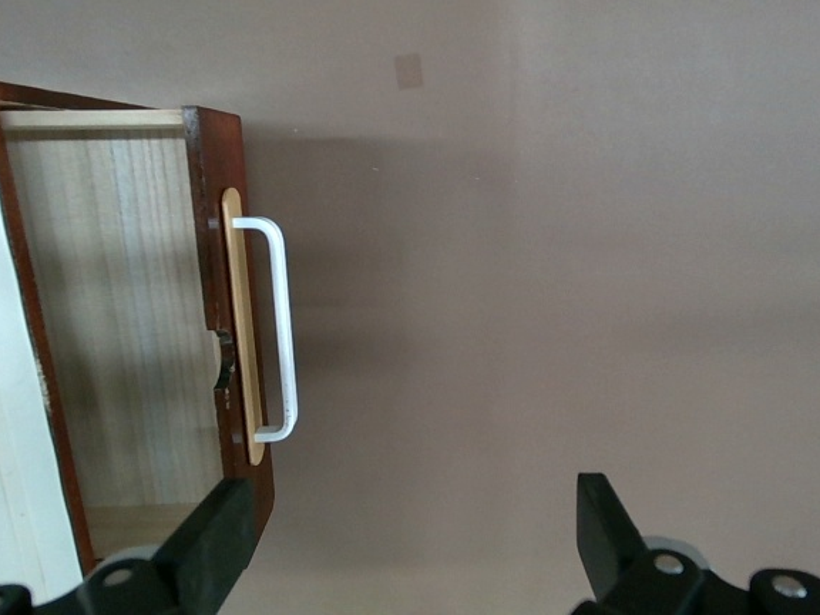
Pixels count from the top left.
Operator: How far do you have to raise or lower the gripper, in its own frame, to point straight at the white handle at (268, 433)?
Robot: down: 10.2 centimetres
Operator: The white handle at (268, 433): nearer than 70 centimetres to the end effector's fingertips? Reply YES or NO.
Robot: YES
